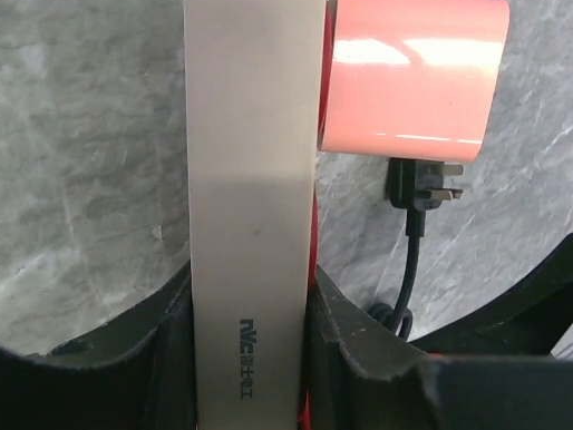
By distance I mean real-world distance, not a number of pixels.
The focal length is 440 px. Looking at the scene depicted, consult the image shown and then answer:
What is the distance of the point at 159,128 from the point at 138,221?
4.0 centimetres

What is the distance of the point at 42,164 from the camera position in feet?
0.513

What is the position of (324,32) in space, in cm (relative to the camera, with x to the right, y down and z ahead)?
(0.9, -4.1, 9.9)

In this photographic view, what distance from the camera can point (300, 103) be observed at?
8.8 centimetres

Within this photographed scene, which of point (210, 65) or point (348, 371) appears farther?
point (210, 65)

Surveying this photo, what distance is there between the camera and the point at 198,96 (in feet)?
0.281

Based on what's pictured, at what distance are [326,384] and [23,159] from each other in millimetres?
134

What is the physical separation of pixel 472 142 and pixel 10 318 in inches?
6.84

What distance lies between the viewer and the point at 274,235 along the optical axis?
0.321ft

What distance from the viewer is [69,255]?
0.564ft

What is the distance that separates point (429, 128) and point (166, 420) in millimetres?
88

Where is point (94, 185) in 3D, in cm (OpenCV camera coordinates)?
(-7.6, -1.2, 16.9)

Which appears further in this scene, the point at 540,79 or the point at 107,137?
the point at 540,79

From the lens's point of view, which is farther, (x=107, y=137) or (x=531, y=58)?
(x=531, y=58)

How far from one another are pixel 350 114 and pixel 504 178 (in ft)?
0.991

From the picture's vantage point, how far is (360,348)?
0.078 m

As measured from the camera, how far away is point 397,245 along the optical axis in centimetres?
30.1

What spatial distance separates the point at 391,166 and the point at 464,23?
16.9cm

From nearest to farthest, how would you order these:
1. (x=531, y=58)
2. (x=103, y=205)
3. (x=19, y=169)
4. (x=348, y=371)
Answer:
(x=348, y=371) < (x=19, y=169) < (x=103, y=205) < (x=531, y=58)

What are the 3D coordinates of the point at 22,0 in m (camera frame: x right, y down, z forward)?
(-0.085, -0.070, 0.138)

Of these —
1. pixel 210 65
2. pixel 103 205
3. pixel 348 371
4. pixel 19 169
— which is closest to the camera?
pixel 348 371

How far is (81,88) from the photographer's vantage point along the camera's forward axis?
15.7 centimetres

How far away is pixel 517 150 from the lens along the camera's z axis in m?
0.358
